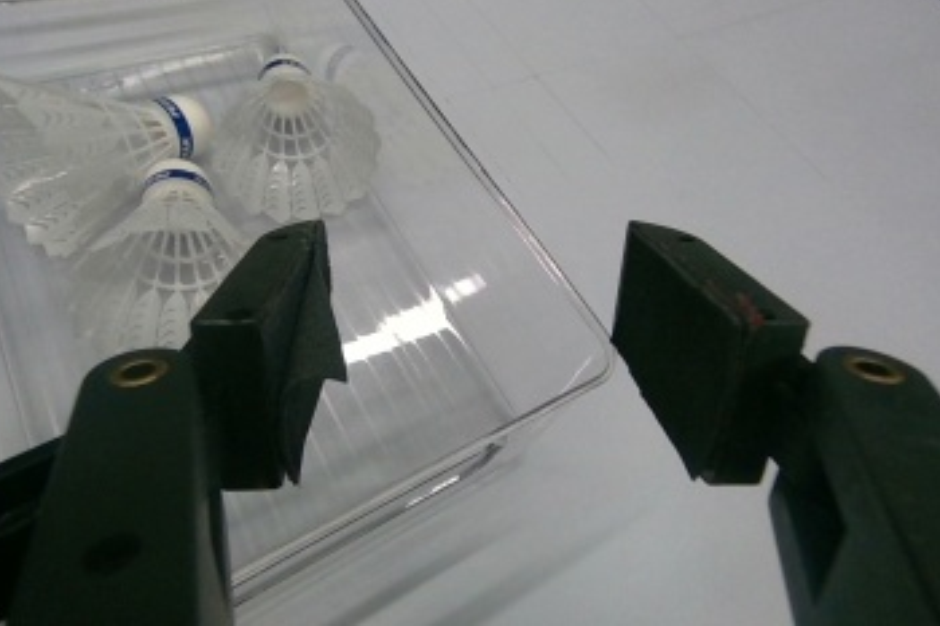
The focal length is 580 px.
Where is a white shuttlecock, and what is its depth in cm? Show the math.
Location: (296, 141)
Endpoints: (233, 110), (363, 191)
Size in pixels = sqrt((363 - 233)**2 + (191 - 110)**2) = 153 px
True size ~ 6.2 cm
Distance = focal length * true size / size in pixels = 580 * 6.2 / 153 = 23.5 cm
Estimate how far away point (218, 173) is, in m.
0.240
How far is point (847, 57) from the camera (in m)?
0.407
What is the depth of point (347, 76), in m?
0.299
